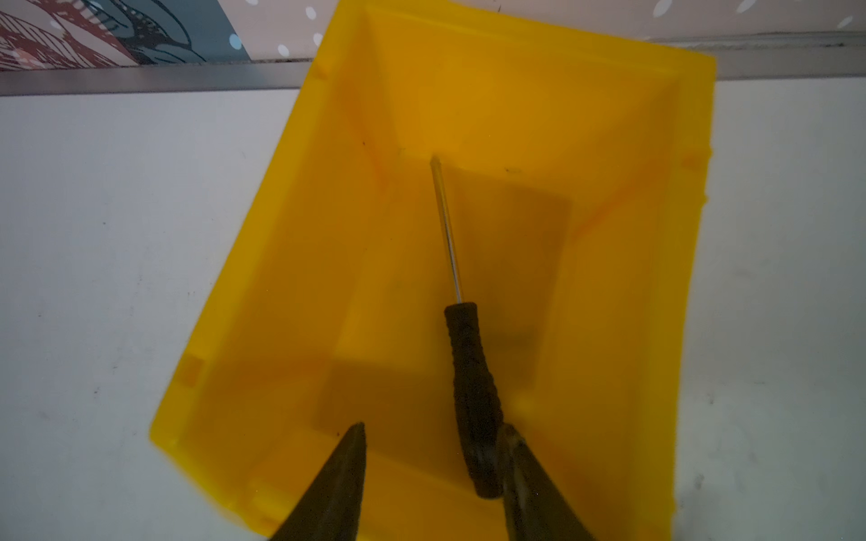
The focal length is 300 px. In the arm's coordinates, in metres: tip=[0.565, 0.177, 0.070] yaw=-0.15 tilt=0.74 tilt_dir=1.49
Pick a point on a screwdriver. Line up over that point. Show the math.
Screwdriver: pixel (476, 399)
Where the gripper would land: (434, 411)
Gap right in the image ≈ 0.018 m
Gap up in the image ≈ 0.008 m
Image right, in the arm's axes = (cos(yaw), sin(yaw)) = (cos(-0.15), sin(-0.15)) = (0.989, -0.149)
Image up, in the arm's axes = (-sin(yaw), cos(yaw)) = (0.149, 0.989)
Move = gap right · image right + gap up · image up = 0.018 · (0.989, -0.149) + 0.008 · (0.149, 0.989) = (0.019, 0.005) m
Target = tip + move = (0.565, 0.177) + (0.019, 0.005) = (0.584, 0.182) m
Length of the move = √(0.019² + 0.005²) = 0.01965 m
Already lined up (within 0.02 m)? 0.01965 < 0.02, so yes
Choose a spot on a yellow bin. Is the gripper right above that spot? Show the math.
Yellow bin: pixel (564, 121)
Where the gripper would land: (434, 411)
Gap right in the image ≈ 0.053 m
Gap up in the image ≈ 0.104 m
Image right, in the arm's axes = (cos(yaw), sin(yaw)) = (cos(-0.15), sin(-0.15)) = (0.989, -0.149)
Image up, in the arm's axes = (-sin(yaw), cos(yaw)) = (0.149, 0.989)
Move = gap right · image right + gap up · image up = 0.053 · (0.989, -0.149) + 0.104 · (0.149, 0.989) = (0.068, 0.095) m
Target = tip + move = (0.565, 0.177) + (0.068, 0.095) = (0.633, 0.272) m
Length of the move = √(0.068² + 0.095²) = 0.117 m
Lined up (within 0.02 m)? 0.117 ≥ 0.02, so no
